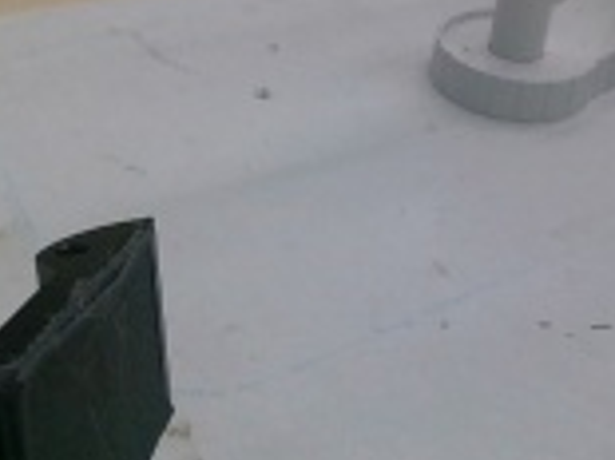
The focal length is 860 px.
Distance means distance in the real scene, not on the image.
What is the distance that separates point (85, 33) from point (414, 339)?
19.0cm

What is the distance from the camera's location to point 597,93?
1.018 feet

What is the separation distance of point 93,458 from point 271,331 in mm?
132

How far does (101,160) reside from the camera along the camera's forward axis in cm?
26.9

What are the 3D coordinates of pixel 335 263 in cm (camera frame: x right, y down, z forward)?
(0.8, 0.9, 23.5)

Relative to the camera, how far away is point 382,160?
274mm

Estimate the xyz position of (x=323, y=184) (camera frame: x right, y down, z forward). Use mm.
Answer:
(5, -14, 263)

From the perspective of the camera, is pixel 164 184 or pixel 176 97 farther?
pixel 176 97

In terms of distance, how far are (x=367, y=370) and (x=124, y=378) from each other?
0.12 meters

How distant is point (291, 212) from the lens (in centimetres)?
25.2

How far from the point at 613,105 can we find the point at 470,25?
60 mm

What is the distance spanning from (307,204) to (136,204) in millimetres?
49

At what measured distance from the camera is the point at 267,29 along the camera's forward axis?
1.119ft

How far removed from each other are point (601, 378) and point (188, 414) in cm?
9.9

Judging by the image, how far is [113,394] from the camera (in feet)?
0.29

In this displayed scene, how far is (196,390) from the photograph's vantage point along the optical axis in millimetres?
200

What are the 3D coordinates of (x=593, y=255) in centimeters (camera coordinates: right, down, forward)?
(8.2, 0.7, 24.0)

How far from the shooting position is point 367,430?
0.628 feet

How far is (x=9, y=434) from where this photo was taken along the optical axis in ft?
0.23
